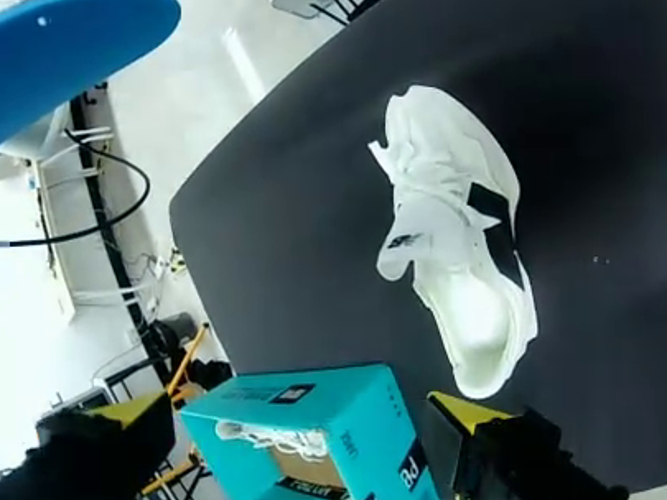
Query: Distance of the spot at pixel <550, 311> from camera < 540 mm? Write 1 for yes and 0 for no.
Result: 1
Query: What depth would a depth sensor at the camera report for the spot at pixel <74, 403>? Answer in millimeters. No need to be exact. Digits only.
Result: 1779
Query: Checking: how far is the spot at pixel <18, 183> from my camera right now? Answer in millimeters. No need to be exact. Digits only.
Result: 2196
Query: Roughly how far is the spot at pixel <577, 403> from the spot at pixel <550, 311> in the actual scene? Answer in millimeters. No need to be exact. Digits only.
Result: 127
